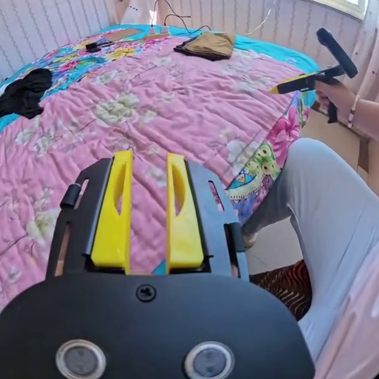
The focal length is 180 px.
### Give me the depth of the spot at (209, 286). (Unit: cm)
Approximately 5.8cm

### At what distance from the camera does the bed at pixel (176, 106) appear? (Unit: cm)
Approximately 49.5cm

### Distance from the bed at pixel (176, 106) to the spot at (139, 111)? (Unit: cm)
Approximately 11.8cm

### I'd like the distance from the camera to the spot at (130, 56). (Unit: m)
Approximately 0.752m

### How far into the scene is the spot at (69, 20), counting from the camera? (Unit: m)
Approximately 0.954m

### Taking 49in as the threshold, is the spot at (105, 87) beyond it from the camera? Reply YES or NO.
NO

